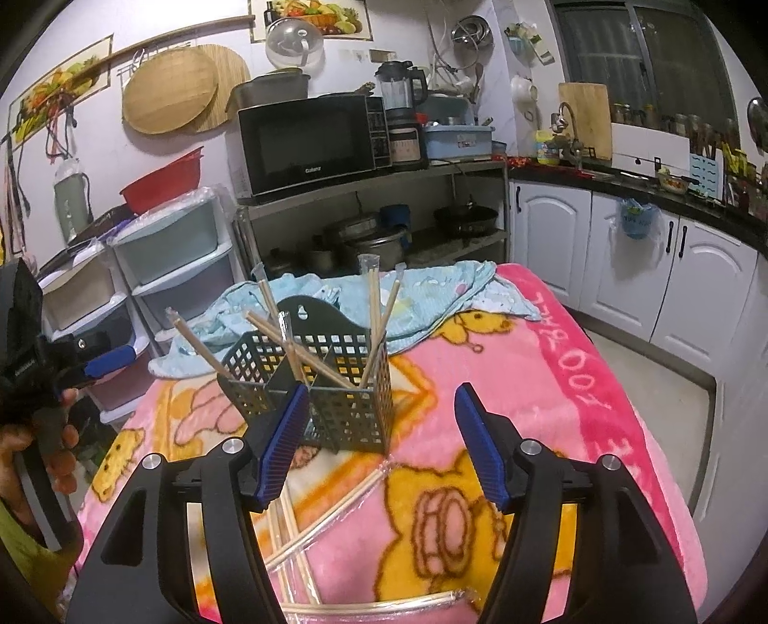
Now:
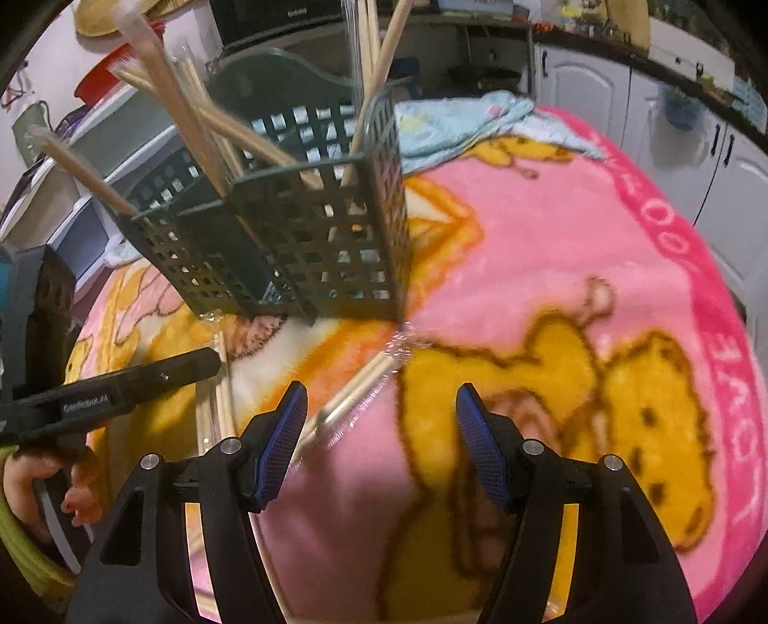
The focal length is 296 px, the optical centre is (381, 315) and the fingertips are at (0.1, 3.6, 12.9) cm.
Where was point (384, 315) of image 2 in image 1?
[378, 450]
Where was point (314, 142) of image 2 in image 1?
[341, 354]
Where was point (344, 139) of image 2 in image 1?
[358, 354]
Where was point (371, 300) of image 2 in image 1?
[371, 443]
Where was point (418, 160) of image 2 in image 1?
[402, 341]
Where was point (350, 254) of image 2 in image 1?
[360, 414]
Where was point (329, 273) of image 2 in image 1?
[349, 423]
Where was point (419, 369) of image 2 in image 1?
[396, 478]
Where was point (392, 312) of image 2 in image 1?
[382, 449]
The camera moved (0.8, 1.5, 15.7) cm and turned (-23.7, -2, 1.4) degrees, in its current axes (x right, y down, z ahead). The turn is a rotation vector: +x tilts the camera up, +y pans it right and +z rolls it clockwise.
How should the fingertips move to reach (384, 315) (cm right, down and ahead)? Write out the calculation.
Match in image 1: (378, 450)
Lens distortion: small
Without the rotation = (378, 450) rotated by (23.7, 2, -1.4) degrees = (390, 319)
Shift in x = 390 - 384 = 6 px, too small to triangulate
Depth by eye ~ 17.4 cm
Right of the camera = (x - centre x) * depth / focal length = (384 - 381) * 17.4 / 296 = 0.2 cm
Down from the camera = (y - centre y) * depth / focal length = (315 - 315) * 17.4 / 296 = 0.0 cm
From the fingertips = (right, down, depth) - fingertips = (0.2, 0.0, 17.4) - (0.1, 3.6, 12.9) = (0.1, -3.6, 4.5) cm
Would closing now pinch that exact spot? no
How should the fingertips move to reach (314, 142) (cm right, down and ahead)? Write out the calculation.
Match in image 1: (341, 354)
Lens distortion: too large to triangulate
Depth by eye ~ 15.2 cm
Right of the camera ~ -4.0 cm
Down from the camera ~ -10.4 cm
From the fingertips = (right, down, depth) - fingertips = (-4.0, -10.4, 15.2) - (0.1, 3.6, 12.9) = (-4.1, -14.0, 2.3) cm
Would closing now pinch that exact spot? no
